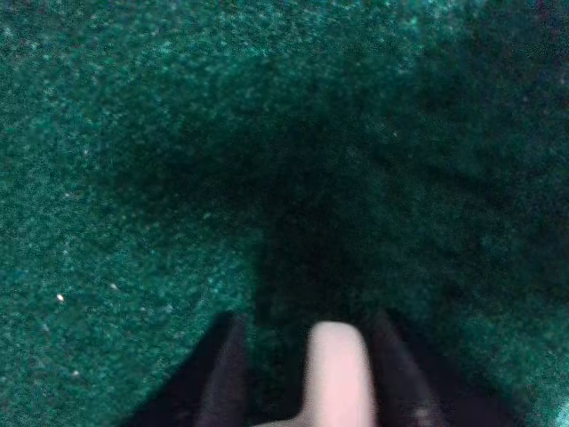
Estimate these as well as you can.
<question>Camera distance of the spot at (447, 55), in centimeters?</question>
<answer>10.6 cm</answer>
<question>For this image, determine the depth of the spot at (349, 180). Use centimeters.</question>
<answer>11.2 cm</answer>
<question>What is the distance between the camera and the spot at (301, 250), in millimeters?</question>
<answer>115 mm</answer>
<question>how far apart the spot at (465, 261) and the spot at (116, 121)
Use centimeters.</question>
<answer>7.9 cm</answer>
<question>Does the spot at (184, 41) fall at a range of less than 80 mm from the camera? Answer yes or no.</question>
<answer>No</answer>
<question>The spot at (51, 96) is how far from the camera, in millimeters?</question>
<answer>114 mm</answer>
